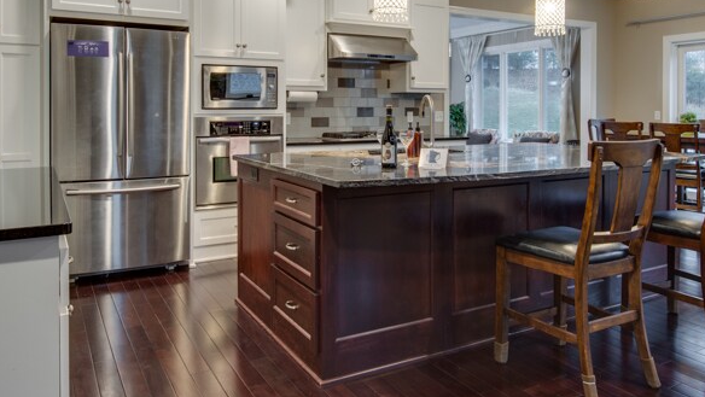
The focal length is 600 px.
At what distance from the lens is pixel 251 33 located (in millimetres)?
4632

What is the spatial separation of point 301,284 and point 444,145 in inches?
142

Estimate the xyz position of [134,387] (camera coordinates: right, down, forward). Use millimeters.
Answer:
(-870, 751, 2502)

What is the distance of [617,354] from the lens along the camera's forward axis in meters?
2.81

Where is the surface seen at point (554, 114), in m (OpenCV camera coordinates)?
(2.93, -1.23, 8.59)

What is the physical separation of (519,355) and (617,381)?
0.43 metres

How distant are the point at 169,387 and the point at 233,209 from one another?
227 centimetres

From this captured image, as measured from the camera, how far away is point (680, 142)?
5357mm

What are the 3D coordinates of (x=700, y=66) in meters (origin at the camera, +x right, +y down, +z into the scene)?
(4.08, -1.54, 6.88)

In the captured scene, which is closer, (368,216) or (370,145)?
(368,216)

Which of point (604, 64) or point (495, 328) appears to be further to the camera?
point (604, 64)

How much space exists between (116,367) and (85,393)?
249 mm

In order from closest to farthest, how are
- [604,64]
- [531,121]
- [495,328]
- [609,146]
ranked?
[609,146], [495,328], [604,64], [531,121]

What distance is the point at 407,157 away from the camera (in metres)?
3.25

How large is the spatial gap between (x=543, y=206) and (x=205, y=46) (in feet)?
9.18

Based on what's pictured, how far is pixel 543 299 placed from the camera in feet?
10.2

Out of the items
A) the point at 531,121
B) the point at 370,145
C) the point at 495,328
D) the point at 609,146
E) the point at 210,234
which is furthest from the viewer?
the point at 531,121

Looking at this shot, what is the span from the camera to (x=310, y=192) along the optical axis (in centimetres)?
250

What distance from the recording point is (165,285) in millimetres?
4026

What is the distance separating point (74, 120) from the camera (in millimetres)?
3939

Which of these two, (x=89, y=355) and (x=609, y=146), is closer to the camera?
(x=609, y=146)

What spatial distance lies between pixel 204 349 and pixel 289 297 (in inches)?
19.1

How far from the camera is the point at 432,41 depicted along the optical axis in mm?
5834
